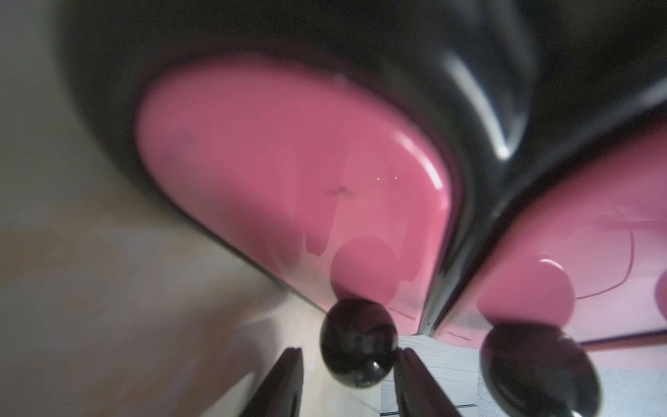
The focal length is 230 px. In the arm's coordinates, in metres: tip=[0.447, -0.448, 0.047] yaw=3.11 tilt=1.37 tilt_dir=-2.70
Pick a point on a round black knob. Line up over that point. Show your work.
Round black knob: pixel (359, 347)
Where the gripper would land: (339, 349)
Offset right in the image ≈ -0.013 m (as if seen from straight overhead; perspective puts the point's pixel right of the landing spot)
Offset up in the image ≈ 0.010 m
Image right, in the arm's axes = (cos(yaw), sin(yaw)) = (cos(3.11), sin(3.11)) = (-1.000, 0.032)
Image up, in the arm's axes = (-sin(yaw), cos(yaw)) = (-0.032, -1.000)
Move = offset right * image right + offset up * image up = -0.013 * (-1.000, 0.032) + 0.010 * (-0.032, -1.000) = (0.013, -0.010) m
Target = tip + move = (0.447, -0.448) + (0.013, -0.010) = (0.460, -0.458) m
Length of the move = sqrt(0.013^2 + (-0.010)^2) = 0.016 m
Lined up before the move (within 0.02 m)? 0.016 < 0.02, so yes
